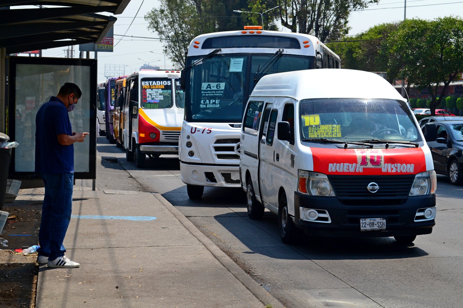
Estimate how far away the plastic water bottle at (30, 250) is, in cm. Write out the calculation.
Opposite edges: (22, 253), (39, 246)
Actual size ≈ 21.2 cm
Apparent size = √((39 − 22)² + (253 − 246)²) = 18 px
Focal length ≈ 600 px
Depth = focal length × actual size ÷ apparent size = 600 × 21.2 ÷ 18 = 706.7 cm
